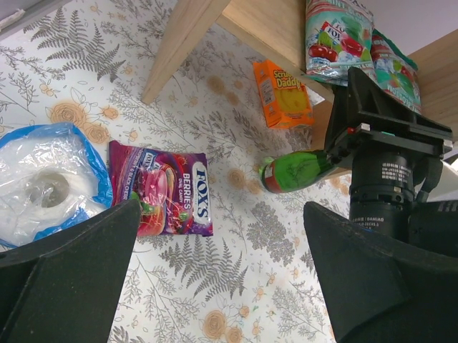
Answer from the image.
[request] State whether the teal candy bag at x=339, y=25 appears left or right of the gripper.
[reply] right
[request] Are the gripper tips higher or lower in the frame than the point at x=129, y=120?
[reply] lower
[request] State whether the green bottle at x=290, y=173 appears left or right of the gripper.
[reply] right
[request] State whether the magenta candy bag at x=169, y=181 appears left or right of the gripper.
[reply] left
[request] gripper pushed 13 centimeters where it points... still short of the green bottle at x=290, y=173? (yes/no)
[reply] yes
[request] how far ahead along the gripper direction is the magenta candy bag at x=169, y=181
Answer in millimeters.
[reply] 164 millimeters
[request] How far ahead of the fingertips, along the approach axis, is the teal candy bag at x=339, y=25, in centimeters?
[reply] 26.3 centimeters
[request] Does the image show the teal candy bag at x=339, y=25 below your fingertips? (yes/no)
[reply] no
